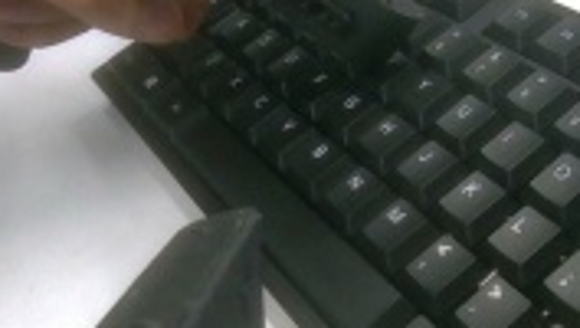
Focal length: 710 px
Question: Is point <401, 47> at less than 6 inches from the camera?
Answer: no

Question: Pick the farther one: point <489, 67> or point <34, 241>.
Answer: point <34, 241>

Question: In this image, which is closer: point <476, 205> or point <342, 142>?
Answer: point <476, 205>

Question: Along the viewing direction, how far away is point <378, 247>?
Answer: 7.2 inches

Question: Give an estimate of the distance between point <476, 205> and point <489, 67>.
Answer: 2.1 inches

